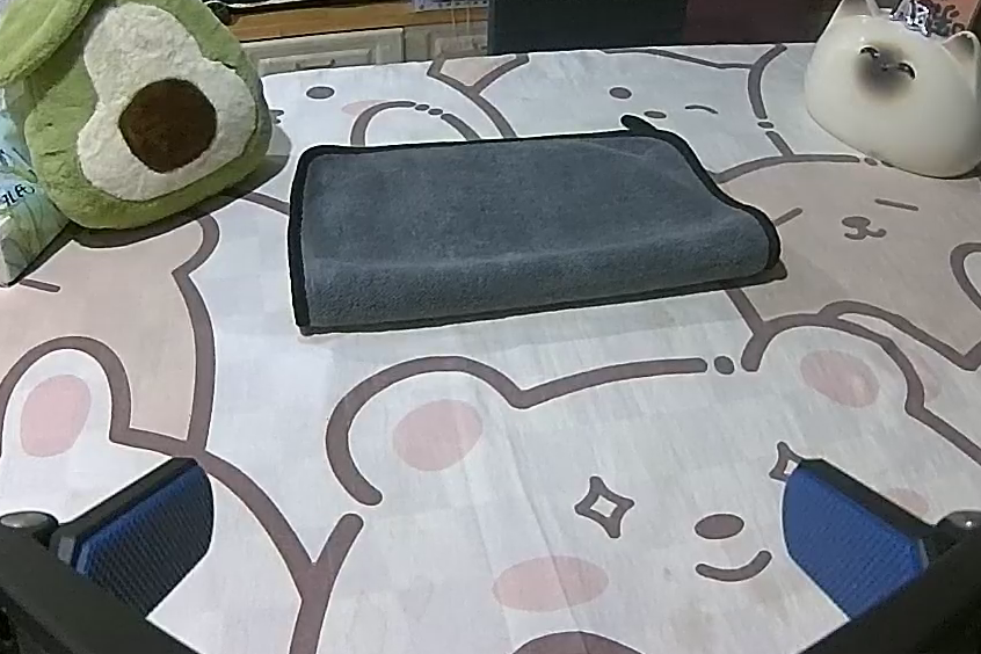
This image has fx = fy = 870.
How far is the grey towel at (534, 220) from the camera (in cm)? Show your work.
True size ≈ 29.7 cm
Opposite edges: (288, 245), (737, 201)
Size in the image = sqrt((737 - 288)^2 + (245 - 201)^2) = 451 px
Depth = focal length * true size / size in the image = 870 * 29.7 / 451 = 57.3 cm
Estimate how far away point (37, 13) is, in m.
0.50
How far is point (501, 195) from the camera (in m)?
0.59
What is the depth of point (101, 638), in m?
0.07
